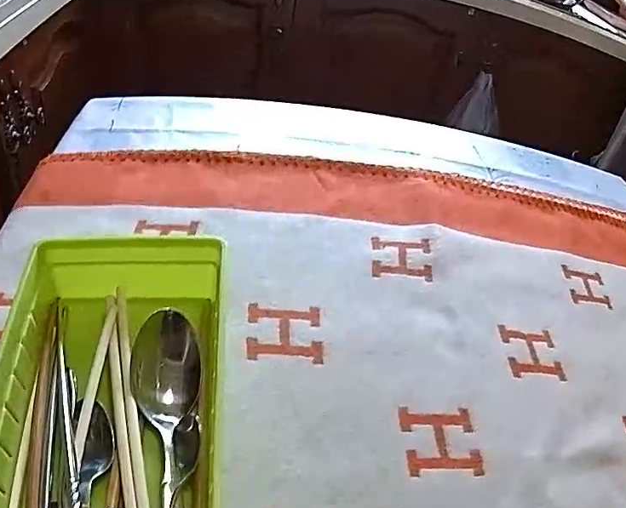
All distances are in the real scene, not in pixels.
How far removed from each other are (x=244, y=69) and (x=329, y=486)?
897 mm

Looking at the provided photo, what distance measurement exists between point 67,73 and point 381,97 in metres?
0.599

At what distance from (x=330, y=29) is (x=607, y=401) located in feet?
2.757

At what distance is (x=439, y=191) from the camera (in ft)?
1.527

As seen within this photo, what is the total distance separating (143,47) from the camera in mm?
939

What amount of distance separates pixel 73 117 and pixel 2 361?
0.680 metres

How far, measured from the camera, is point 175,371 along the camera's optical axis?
0.261 metres

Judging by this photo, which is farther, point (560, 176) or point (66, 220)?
point (560, 176)

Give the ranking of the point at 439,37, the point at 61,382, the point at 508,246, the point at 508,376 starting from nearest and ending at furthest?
1. the point at 61,382
2. the point at 508,376
3. the point at 508,246
4. the point at 439,37

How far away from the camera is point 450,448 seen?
27.6 centimetres

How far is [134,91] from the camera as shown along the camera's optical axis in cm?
99.5

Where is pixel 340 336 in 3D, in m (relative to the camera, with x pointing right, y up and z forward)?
(0.017, -0.051, 0.325)

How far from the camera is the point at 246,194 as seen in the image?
1.384ft

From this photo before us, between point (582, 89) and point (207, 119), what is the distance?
889 mm

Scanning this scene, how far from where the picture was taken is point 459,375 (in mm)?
317

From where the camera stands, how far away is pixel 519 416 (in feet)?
0.987

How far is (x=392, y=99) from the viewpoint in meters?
1.052

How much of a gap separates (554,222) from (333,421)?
328 mm

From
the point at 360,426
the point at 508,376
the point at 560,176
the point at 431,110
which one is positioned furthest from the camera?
the point at 431,110

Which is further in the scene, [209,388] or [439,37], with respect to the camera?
[439,37]

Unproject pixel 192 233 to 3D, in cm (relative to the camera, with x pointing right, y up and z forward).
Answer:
(-8.7, 1.7, 37.8)

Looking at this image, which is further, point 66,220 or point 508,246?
point 508,246

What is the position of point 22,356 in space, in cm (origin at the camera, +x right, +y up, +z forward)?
(-15.8, -4.9, 25.0)
